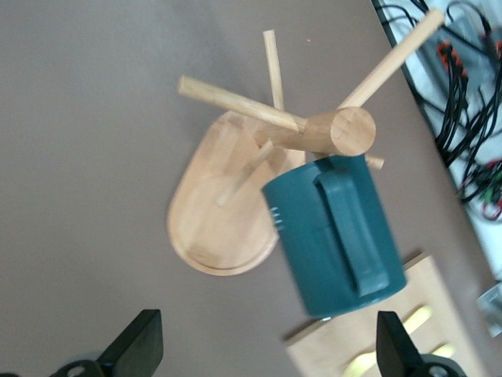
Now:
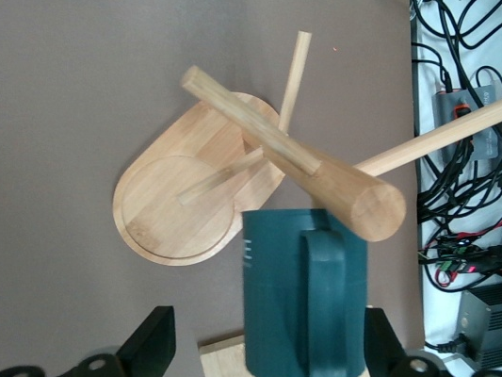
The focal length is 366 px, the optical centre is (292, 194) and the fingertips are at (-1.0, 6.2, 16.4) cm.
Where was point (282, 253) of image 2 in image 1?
[305, 204]
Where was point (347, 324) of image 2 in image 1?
[372, 233]
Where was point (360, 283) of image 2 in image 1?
[374, 201]
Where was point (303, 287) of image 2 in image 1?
[331, 220]
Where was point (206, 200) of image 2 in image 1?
[245, 206]
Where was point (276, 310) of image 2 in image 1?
[315, 251]
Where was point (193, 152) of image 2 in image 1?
[220, 170]
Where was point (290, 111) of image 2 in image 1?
[281, 99]
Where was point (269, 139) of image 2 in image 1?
[256, 111]
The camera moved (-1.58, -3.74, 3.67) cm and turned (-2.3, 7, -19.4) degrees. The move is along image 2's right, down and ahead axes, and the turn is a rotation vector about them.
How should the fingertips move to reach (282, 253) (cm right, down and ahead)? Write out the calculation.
Match in image 1: (305, 204)
Lens distortion: small
Corrected for the turn = (305, 204) rotated by (2.3, -7, 19.4) degrees = (259, 186)
Parallax in y = 186 - 253 = -67 px
Pixels from centre = 186 - 194 = -8 px
Depth = (focal length · move down - pixels from centre · move ahead) / parallax = (366 · (-3.74) - (-8) · 3.67) / (-67) = (-1368.84 - (-29.36)) / (-67) = -1339.48 / (-67) = 20.0 cm
Right of the camera = (x - centre x) · depth / focal length = (282 - 292) · 20.0 / 366 = -0.5 cm
Down from the camera = (y - centre y) · depth / focal length = (253 - 194) · 20.0 / 366 = 3.2 cm
From the fingertips = (right, down, depth) - fingertips = (-0.5, 3.2, 20.0) - (-1.0, 6.2, 16.4) = (0.5, -3.0, 3.6) cm
Between the fingers? no
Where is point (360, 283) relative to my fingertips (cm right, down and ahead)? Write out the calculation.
Match in image 1: (374, 201)
Lens distortion: small
Corrected for the turn = (374, 201) rotated by (2.3, -7, 19.4) degrees = (324, 205)
Parallax in y = 205 - 283 = -78 px
Pixels from centre = 205 - 194 = 11 px
Depth = (focal length · move down - pixels from centre · move ahead) / parallax = (366 · (-3.74) - 11 · 3.67) / (-78) = (-1368.84 - 40.37) / (-78) = -1409.21 / (-78) = 18.1 cm
Right of the camera = (x - centre x) · depth / focal length = (360 - 292) · 18.1 / 366 = 3.4 cm
Down from the camera = (y - centre y) · depth / focal length = (283 - 194) · 18.1 / 366 = 4.4 cm
From the fingertips = (right, down, depth) - fingertips = (3.4, 4.4, 18.1) - (-1.0, 6.2, 16.4) = (4.4, -1.8, 1.7) cm
Between the fingers? no
